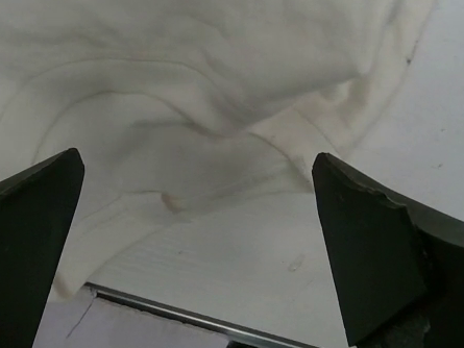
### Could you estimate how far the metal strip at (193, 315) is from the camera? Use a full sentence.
The z-distance from the camera to the metal strip at (193, 315) is 254 millimeters.

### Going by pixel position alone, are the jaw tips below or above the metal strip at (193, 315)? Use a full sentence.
The jaw tips appear above the metal strip at (193, 315) in the photo.

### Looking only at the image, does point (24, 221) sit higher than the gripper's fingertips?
No.

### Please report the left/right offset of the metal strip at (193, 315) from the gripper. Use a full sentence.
The arm's lateral step to align the jaws with the metal strip at (193, 315) is 7 millimeters left.

